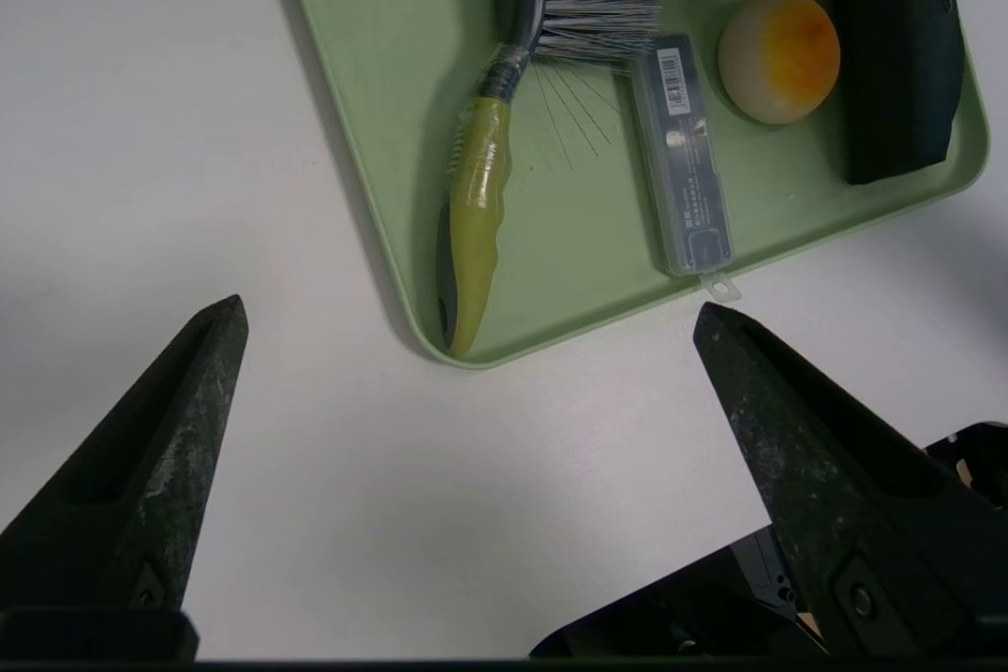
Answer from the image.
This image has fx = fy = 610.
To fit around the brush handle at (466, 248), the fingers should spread 2.5 cm.
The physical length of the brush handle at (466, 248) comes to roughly 11.6 cm.
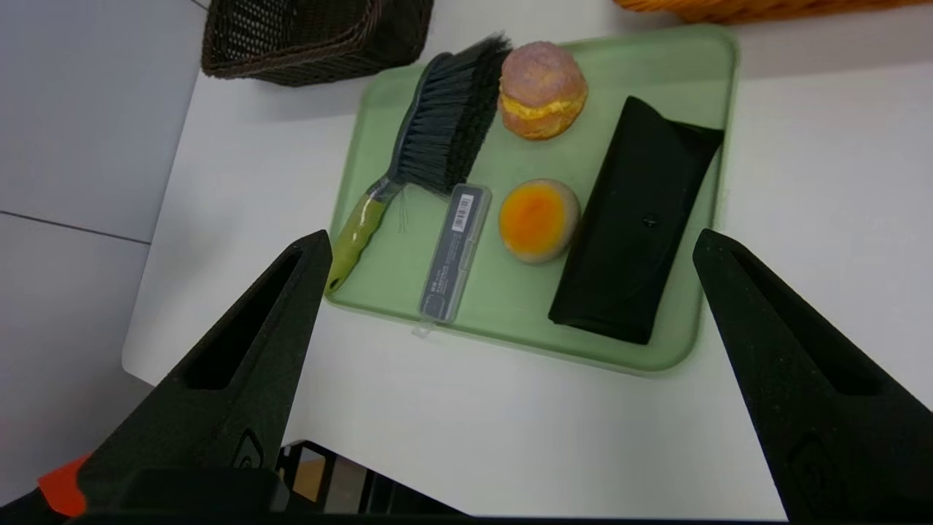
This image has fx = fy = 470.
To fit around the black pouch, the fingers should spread 6.7 cm.
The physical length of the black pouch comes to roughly 16.0 cm.
